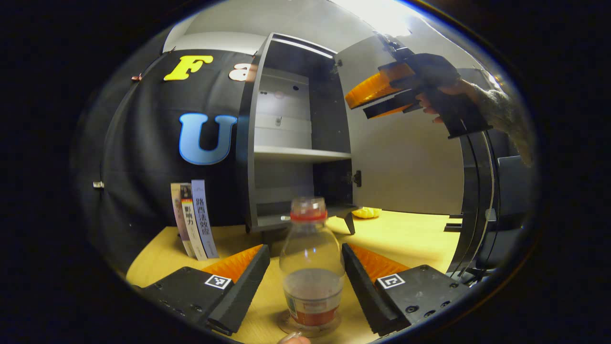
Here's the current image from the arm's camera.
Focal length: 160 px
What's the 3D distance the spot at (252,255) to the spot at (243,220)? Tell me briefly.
It's about 0.693 metres.
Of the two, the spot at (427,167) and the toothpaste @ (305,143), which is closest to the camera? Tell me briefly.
The camera can't see the toothpaste from here.
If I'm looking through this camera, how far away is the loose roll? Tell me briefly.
I can't find the loose roll in this picture.
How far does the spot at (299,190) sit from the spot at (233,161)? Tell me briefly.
Roughly 0.371 metres in a straight line.
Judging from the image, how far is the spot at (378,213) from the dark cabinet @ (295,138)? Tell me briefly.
roughly 0.604 metres
